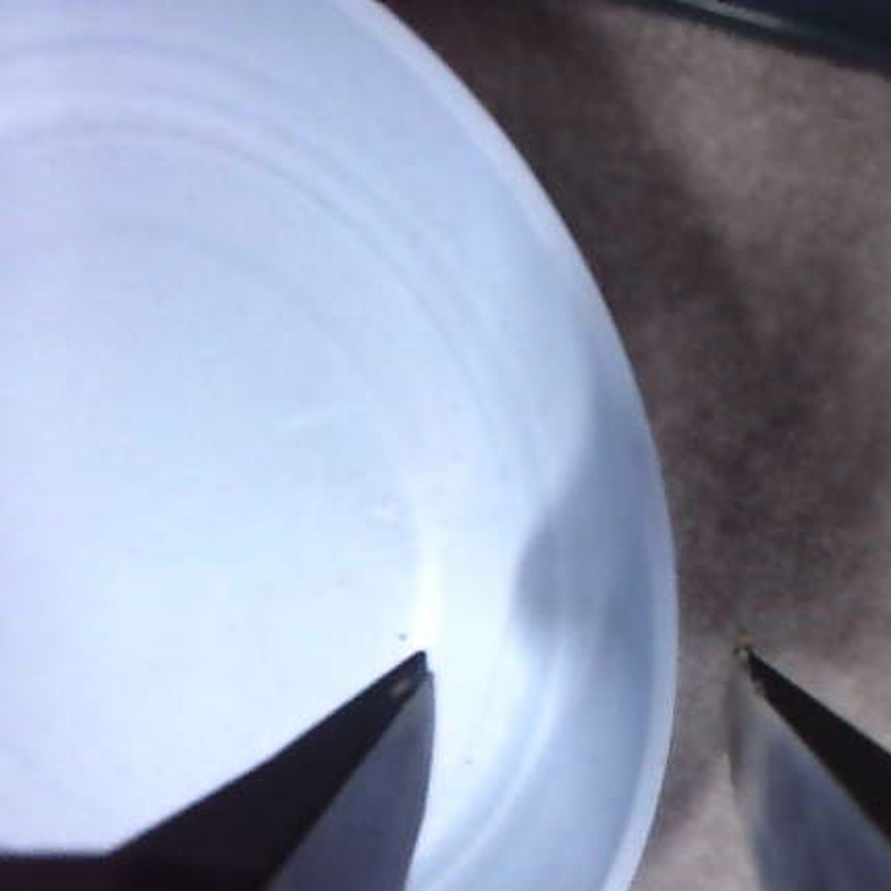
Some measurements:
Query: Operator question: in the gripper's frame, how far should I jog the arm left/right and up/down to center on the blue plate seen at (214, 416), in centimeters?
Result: Left: 6.0 cm / up: 2.9 cm.
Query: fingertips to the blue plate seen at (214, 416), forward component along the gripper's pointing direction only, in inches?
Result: About 1.3 in.
